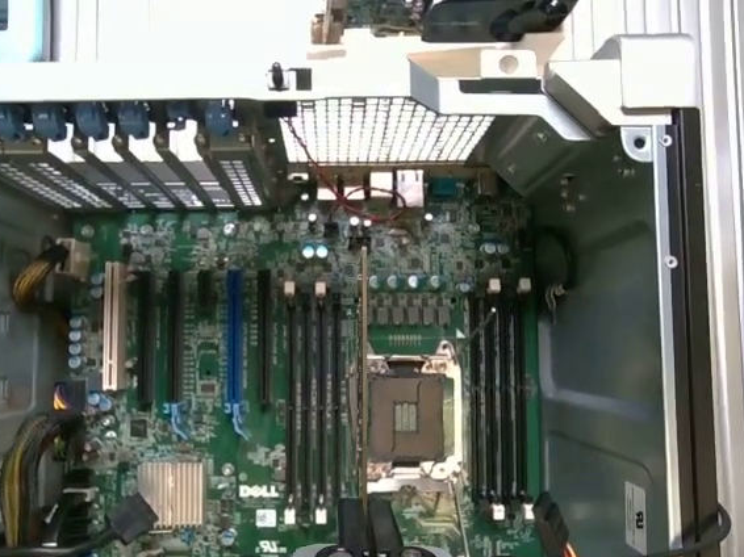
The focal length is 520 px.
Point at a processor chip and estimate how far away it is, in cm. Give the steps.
Position in the image: (408, 403)
Endpoints: (407, 377), (407, 463)
Span in pixels = 463 - 377 = 86 px
Physical span ~ 5.8 cm
Depth = focal length * physical span / span in pixels = 520 * 5.8 / 86 = 35.1 cm
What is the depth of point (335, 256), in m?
0.363
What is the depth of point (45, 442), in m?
0.281
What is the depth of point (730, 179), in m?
0.377
